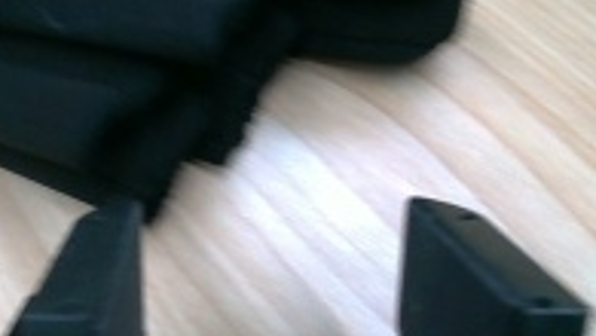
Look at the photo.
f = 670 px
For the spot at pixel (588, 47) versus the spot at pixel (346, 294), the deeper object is the spot at pixel (588, 47).
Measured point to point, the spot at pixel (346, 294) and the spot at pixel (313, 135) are 4 centimeters apart.
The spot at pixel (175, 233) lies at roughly 13 centimeters from the camera.
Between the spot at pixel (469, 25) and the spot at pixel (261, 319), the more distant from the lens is the spot at pixel (469, 25).
